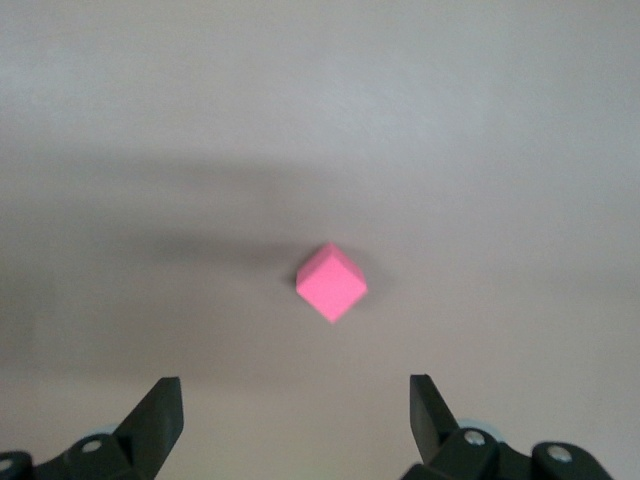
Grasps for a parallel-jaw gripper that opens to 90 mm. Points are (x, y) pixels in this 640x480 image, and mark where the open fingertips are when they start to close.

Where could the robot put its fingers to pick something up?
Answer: [[298, 297], [346, 245]]

